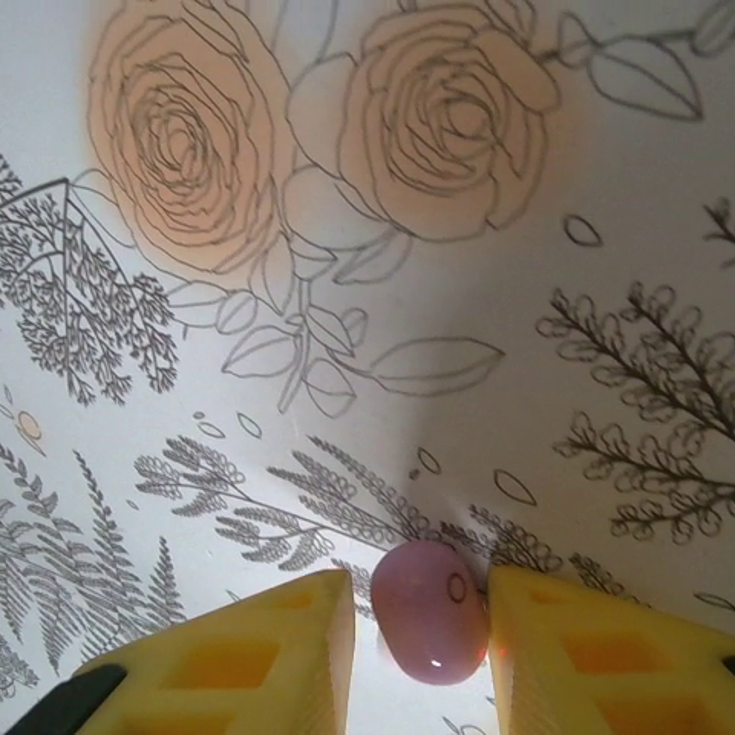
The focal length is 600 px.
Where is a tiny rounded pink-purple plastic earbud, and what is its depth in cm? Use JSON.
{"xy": [431, 613], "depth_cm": 8.9}
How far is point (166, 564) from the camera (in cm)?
13.7
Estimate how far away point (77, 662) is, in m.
0.186
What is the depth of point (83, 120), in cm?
9.5
